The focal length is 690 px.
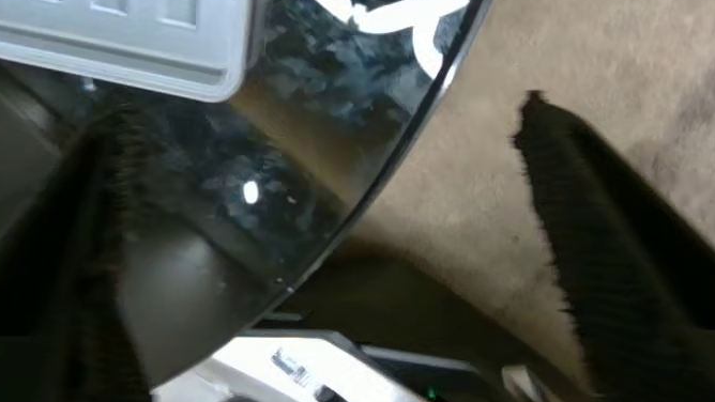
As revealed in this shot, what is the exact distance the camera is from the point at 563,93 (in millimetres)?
702

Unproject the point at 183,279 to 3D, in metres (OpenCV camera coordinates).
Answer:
(-0.093, 0.042, 0.363)

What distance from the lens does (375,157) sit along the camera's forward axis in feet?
1.025

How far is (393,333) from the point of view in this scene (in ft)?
2.164

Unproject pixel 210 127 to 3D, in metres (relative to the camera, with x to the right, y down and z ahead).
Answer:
(-0.070, -0.034, 0.317)

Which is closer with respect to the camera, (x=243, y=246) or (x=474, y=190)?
(x=243, y=246)

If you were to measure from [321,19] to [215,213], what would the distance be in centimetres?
11.3

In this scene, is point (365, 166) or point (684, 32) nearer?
point (365, 166)

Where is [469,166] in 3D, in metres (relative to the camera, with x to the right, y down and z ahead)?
(0.115, -0.038, 0.752)

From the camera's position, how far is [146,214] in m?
0.346

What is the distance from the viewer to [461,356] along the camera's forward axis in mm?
682

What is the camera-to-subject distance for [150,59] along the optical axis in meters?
0.298

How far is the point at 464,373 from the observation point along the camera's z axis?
2.143 feet

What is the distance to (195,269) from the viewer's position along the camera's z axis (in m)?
0.359

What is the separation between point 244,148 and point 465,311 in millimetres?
518

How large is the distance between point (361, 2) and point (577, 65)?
0.465 meters

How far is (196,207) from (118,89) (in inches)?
2.76

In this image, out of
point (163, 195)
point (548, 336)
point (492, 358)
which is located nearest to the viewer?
point (163, 195)

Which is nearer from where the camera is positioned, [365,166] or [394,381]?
[365,166]

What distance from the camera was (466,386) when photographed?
2.134 feet

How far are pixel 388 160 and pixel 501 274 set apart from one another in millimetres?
532

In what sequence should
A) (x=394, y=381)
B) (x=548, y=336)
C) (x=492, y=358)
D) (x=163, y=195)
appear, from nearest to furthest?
1. (x=163, y=195)
2. (x=394, y=381)
3. (x=492, y=358)
4. (x=548, y=336)

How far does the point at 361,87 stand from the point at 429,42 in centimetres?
3.5
